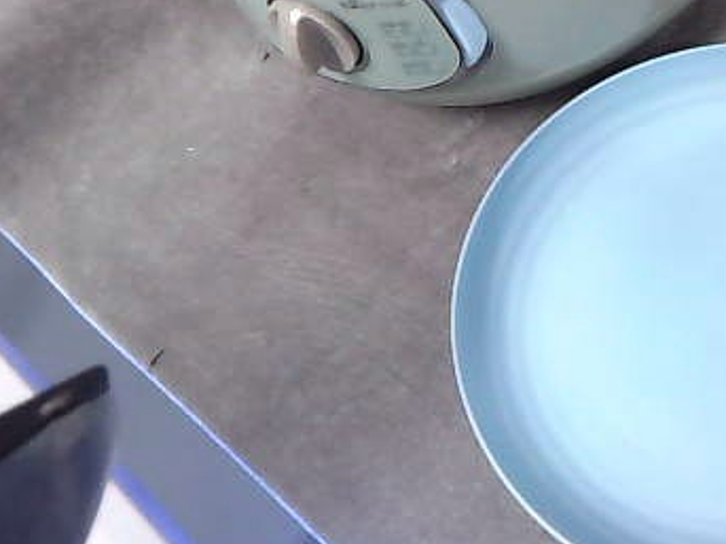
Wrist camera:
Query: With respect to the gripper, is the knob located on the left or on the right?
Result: Pretty sure it's left.
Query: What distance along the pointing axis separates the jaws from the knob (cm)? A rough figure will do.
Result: Something like 24 centimetres.
